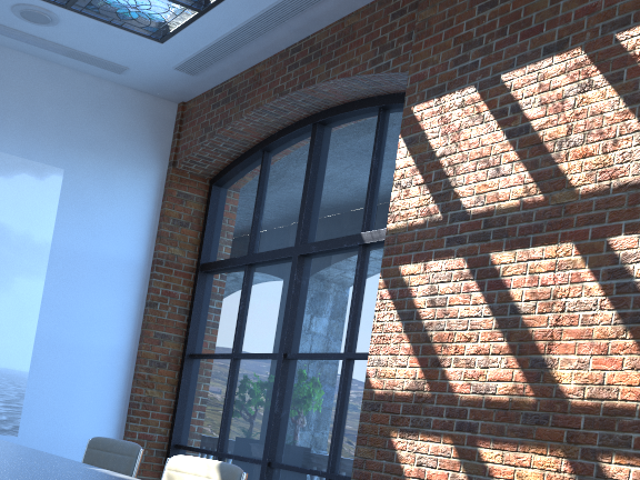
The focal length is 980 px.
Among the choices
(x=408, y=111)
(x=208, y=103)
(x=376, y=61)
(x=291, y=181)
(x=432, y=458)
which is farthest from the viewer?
(x=208, y=103)

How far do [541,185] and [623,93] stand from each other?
0.57 m

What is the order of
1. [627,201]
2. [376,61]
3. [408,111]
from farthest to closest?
[376,61] > [408,111] > [627,201]

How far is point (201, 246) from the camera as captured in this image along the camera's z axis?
361 inches

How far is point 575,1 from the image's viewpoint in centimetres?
498

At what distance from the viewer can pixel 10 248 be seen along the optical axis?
27.5ft

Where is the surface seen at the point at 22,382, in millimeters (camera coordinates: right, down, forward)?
(-2543, 1216, 8300)

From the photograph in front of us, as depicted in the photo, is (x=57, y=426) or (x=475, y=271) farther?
(x=57, y=426)

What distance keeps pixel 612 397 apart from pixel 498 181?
142 cm

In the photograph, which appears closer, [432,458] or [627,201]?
[627,201]

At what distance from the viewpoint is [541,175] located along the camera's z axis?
16.0 ft

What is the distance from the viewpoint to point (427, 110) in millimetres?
5842

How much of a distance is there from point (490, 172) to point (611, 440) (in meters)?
1.66

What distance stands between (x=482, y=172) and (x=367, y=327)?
180 centimetres

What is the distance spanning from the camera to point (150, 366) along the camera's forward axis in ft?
28.9

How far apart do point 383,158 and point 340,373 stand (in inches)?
60.8

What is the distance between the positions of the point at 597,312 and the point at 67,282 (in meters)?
5.48

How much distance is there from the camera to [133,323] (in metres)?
8.89

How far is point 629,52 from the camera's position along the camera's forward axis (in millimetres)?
4580

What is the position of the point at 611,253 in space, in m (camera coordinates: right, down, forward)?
(1.28, 0.06, 4.36)

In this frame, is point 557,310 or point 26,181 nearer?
point 557,310

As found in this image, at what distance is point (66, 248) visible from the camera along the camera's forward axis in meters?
8.64

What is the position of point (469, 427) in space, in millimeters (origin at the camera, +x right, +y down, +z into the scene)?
(746, 932, 4855)
